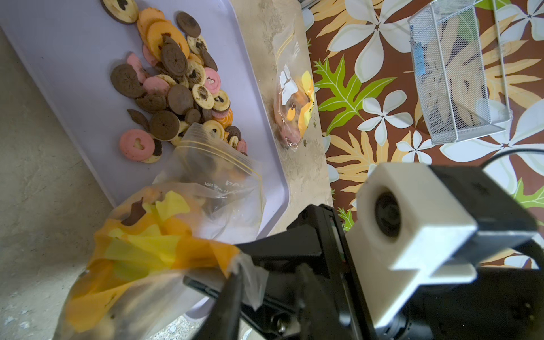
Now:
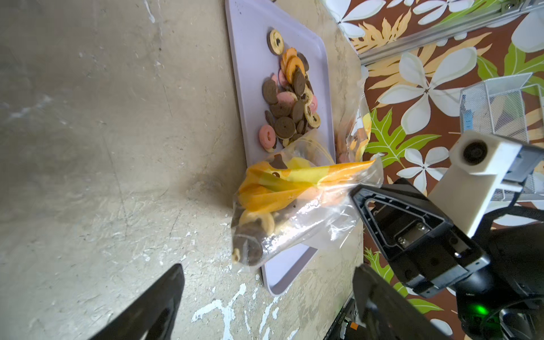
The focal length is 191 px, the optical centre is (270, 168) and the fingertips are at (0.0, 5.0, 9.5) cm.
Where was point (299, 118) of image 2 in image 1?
[186, 107]
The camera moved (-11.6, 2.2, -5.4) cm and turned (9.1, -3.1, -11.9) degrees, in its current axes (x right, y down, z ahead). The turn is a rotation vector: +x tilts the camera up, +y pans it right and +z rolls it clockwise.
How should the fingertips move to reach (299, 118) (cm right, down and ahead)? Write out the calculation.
Same point in image 1: (186, 107)
Lens distortion: small
Without the rotation = (186, 107) rotated by (-9.1, 3.1, 11.9) degrees = (212, 126)
Disparity in x = 212 - 299 = -87 px
Pixels from centre = 212 - 270 = -58 px
Depth = (focal length * move right - pixels from centre * move ahead) / disparity = (191 * (-11.6) - (-58) * (-5.4)) / (-87) = (-2215.6 - 313.2) / (-87) = -2528.8 / (-87) = 29.1 cm
Right of the camera: about 4.4 cm
Down from the camera: about -7.0 cm
Offset = (right, down, depth) - fingertips = (4.4, -7.0, 29.1) - (0.0, 5.0, 9.5) = (4.4, -12.0, 19.6) cm
Is that point where the fingertips would close? no
